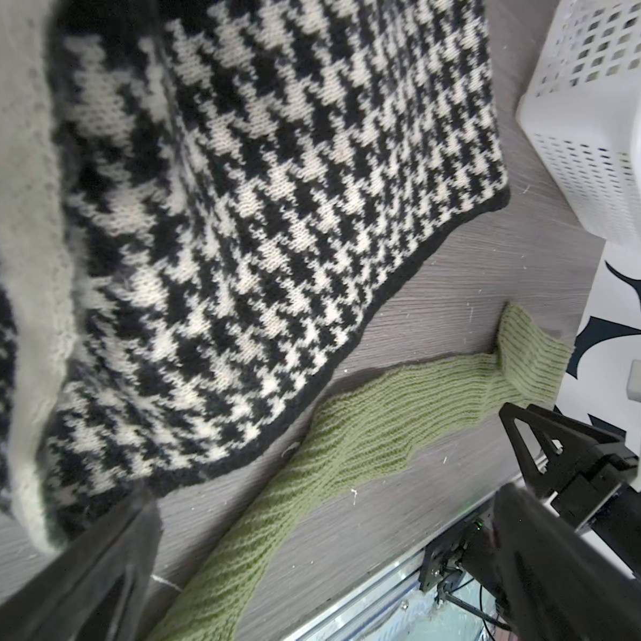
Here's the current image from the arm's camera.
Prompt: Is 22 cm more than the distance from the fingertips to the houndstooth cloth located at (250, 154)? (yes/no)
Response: Yes.

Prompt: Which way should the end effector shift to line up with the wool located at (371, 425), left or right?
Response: Right.

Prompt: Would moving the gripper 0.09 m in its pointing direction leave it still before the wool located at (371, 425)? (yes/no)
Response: Yes.

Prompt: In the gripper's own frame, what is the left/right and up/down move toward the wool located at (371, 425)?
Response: Right 4.3 cm, down 12.9 cm.

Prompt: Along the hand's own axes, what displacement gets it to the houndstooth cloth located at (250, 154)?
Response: Left 3.0 cm, up 7.4 cm, forward 10.4 cm.

